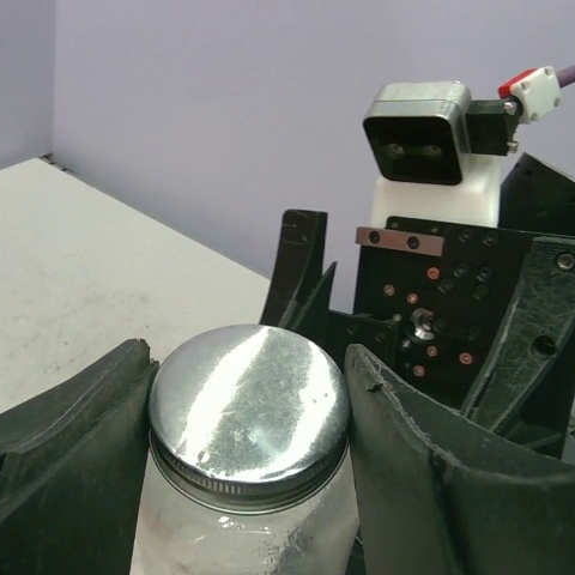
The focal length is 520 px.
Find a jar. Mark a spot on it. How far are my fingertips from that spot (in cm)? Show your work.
Where the fingertips would meet: pixel (247, 353), depth ≈ 14.9 cm
Jar: pixel (248, 496), depth ≈ 11.7 cm
Ahead = object depth − fingertip depth = 11.7 − 14.9 = -3.2 cm
Right of the fingertips ≈ 0.1 cm
Down from the fingertips ≈ 2.9 cm
Distance = √(ahead² + right² + down²) = √((-3.2)² + 0.1² + 2.9²) = 4.3 cm
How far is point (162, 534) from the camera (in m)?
0.133
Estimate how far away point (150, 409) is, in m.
0.129
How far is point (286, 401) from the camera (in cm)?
12.9
